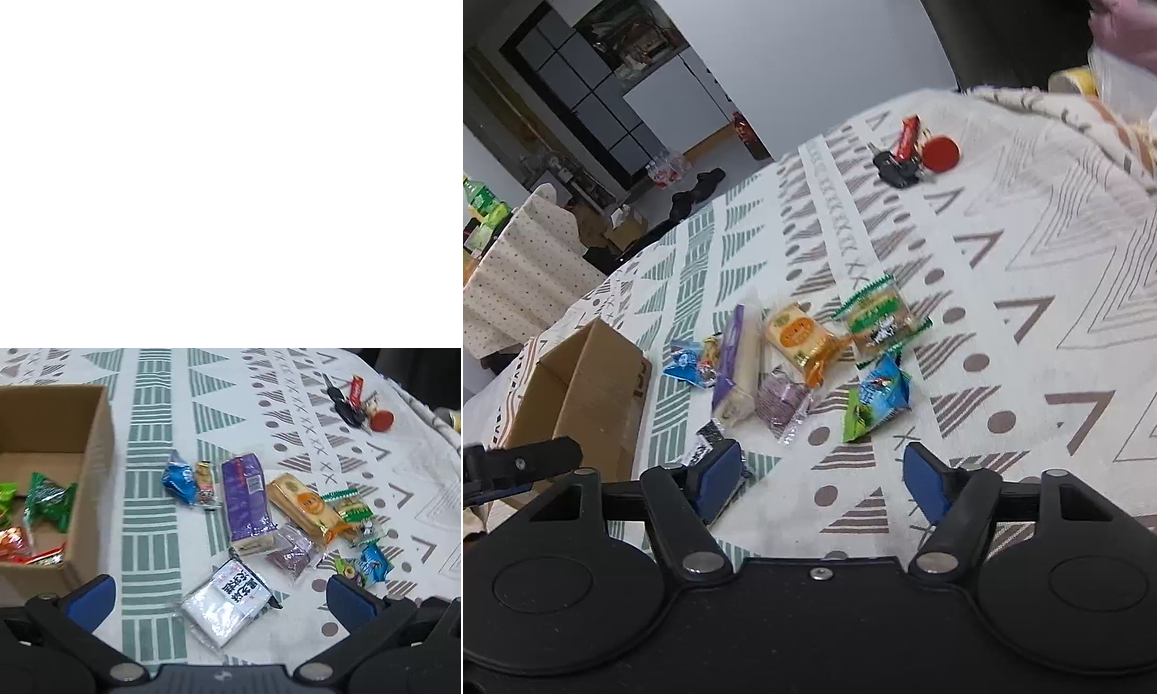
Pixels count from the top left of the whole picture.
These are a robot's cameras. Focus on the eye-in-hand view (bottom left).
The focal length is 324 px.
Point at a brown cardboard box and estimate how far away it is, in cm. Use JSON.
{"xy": [87, 453], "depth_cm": 23.9}
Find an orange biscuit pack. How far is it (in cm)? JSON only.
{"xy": [306, 506], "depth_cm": 34.1}
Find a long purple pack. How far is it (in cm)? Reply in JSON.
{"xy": [245, 505], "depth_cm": 32.6}
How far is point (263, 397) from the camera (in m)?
0.483
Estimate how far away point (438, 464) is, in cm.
43.3
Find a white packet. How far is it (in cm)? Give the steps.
Location: (229, 603)
Endpoints: (207, 581), (247, 624)
Apparent span = √((247 − 207)² + (624 − 581)²) = 59 px
True span ≈ 5.0 cm
Depth = focal length × true span ÷ apparent span = 324 × 5.0 ÷ 59 = 27.5 cm
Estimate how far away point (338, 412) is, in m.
0.502
